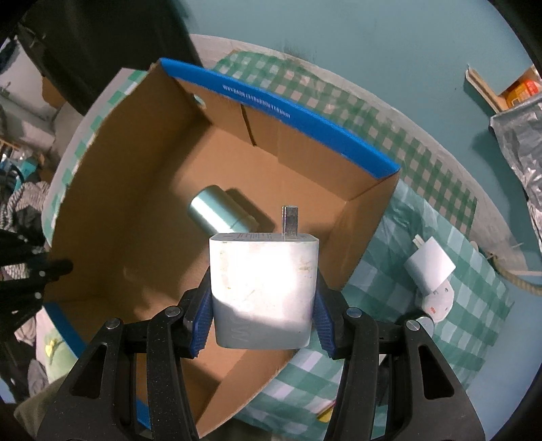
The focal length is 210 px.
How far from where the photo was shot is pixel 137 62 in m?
0.543

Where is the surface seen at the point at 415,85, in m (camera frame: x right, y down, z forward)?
(0.428, -0.375, 0.375)

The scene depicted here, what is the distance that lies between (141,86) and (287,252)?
19.2 cm

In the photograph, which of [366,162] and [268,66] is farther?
[268,66]

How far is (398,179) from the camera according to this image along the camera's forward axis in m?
0.110

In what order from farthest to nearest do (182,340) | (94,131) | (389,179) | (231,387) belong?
(94,131) → (231,387) → (389,179) → (182,340)

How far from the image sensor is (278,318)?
0.094 metres

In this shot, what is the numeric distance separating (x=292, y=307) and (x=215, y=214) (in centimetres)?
11.7

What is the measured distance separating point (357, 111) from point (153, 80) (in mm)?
615

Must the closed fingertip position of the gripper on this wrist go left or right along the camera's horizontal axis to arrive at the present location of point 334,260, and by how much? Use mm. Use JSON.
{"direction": "right", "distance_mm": 54}

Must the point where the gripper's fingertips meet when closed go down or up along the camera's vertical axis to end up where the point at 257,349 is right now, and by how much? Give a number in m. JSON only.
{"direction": "down", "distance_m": 0.032}

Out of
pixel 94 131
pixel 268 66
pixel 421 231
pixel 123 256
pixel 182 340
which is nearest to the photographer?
pixel 182 340

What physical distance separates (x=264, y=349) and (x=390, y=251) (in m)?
0.189

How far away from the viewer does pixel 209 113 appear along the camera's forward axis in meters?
0.215

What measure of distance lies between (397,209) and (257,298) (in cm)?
20.8

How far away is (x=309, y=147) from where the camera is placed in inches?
6.19

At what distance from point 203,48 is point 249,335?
3.619ft

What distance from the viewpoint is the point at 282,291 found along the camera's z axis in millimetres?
93

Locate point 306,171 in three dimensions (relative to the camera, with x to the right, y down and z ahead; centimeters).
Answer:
(4.5, -5.0, 20.8)

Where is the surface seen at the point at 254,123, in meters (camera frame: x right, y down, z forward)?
(-0.007, -0.087, 0.178)

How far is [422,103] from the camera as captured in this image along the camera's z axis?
40.8cm

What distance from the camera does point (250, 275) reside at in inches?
3.67

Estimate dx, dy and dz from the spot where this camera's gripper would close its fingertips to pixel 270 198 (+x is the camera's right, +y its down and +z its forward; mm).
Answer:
(8, -60, 97)

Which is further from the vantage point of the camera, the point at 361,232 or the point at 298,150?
the point at 298,150

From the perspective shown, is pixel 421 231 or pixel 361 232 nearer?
pixel 361 232

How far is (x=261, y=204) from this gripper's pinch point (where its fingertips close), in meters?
0.110

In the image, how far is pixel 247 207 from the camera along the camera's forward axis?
0.227 meters
